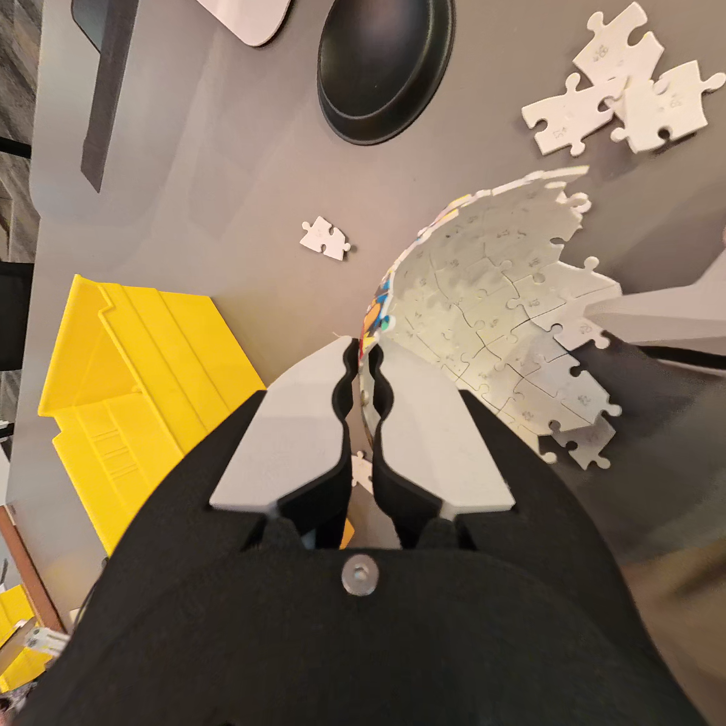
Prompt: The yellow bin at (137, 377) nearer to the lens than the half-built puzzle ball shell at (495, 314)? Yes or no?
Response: No.

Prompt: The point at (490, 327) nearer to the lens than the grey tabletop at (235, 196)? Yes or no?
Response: Yes.

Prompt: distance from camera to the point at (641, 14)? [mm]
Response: ~126 mm.

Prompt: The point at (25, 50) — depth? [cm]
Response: ~173.5 cm.

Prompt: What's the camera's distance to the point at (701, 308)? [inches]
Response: ~3.5 in.

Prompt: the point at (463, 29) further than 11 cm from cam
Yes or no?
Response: Yes.

